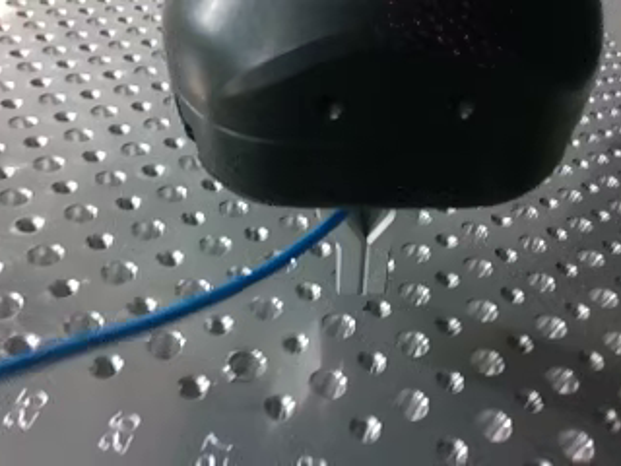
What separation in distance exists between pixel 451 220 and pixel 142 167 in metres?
0.106

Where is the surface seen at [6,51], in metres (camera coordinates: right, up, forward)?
(-0.125, 0.075, 0.248)

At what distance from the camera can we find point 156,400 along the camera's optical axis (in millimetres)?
128

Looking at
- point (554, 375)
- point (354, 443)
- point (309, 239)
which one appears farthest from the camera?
point (309, 239)

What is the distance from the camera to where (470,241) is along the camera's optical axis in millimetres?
196

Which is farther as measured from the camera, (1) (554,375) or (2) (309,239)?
(2) (309,239)

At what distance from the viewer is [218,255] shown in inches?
6.70

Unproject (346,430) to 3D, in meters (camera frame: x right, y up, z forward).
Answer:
(0.008, -0.044, 0.130)

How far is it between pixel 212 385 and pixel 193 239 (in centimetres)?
5.3

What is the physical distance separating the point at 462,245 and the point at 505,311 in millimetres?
30

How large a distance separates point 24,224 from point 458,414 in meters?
0.127

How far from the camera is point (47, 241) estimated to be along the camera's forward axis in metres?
0.163

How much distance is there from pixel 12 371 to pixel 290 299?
68 millimetres

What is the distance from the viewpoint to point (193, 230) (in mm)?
177

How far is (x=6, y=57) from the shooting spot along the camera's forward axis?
245 mm

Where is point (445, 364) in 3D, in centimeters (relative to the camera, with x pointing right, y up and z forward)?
(3.5, -3.4, 15.1)

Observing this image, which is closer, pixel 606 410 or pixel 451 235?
pixel 606 410

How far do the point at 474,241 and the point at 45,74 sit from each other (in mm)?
178

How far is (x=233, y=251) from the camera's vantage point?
17.3 cm

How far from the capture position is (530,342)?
0.533ft

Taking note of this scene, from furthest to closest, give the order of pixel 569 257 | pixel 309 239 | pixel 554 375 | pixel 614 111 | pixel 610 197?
pixel 614 111, pixel 610 197, pixel 569 257, pixel 309 239, pixel 554 375

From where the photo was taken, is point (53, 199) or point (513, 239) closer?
point (53, 199)

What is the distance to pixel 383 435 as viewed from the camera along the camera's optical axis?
13.1 cm
